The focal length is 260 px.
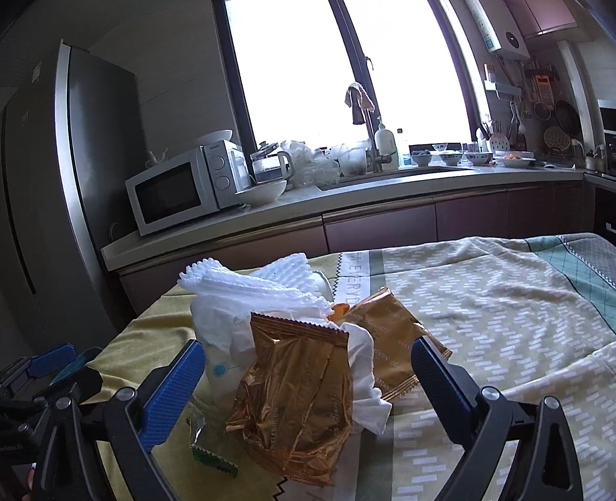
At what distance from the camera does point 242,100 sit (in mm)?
1151

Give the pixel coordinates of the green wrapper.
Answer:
(211, 452)

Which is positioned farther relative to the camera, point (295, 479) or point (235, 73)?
point (235, 73)

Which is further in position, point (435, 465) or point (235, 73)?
point (235, 73)

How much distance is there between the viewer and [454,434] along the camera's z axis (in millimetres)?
57

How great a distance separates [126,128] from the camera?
0.897 metres

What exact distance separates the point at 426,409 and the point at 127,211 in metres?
1.159

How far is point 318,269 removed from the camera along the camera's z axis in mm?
422

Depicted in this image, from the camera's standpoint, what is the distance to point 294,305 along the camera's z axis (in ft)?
0.621

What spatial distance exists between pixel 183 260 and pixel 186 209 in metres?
0.251

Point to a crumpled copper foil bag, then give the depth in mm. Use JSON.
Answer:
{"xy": [300, 398], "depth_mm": 130}

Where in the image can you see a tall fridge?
(56, 215)

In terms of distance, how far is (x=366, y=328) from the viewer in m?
0.206

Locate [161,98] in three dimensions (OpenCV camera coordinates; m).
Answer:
(-0.767, -0.829, 1.014)

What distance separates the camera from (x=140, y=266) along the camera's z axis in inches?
27.62

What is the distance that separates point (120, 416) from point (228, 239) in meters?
0.674

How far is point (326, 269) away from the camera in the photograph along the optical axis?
0.412 metres

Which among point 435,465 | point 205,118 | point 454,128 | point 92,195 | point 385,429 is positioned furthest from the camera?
point 454,128

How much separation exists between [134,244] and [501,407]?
104.0 centimetres

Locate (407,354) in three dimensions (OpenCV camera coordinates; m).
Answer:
(0.079, 0.080, 0.177)
